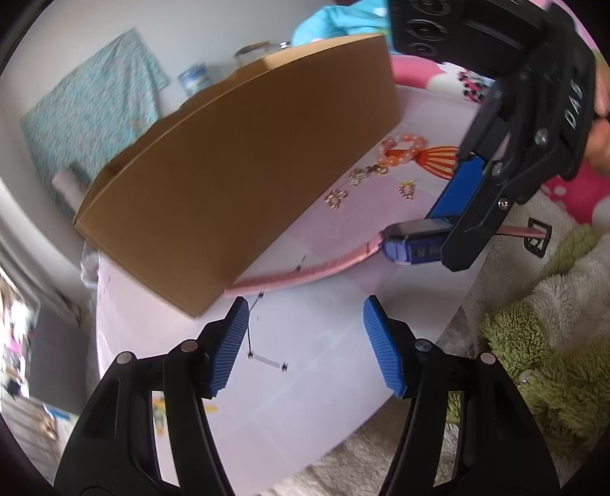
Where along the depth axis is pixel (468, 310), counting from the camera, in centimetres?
The camera is 10cm from pixel (468, 310).

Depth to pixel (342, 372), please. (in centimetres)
Around 11cm.

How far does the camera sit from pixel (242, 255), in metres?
I'd estimate 0.16m.

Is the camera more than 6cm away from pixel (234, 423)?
yes

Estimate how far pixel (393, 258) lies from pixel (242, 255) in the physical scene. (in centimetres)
They're about 10cm apart.

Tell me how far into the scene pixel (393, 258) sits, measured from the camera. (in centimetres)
11cm or so.

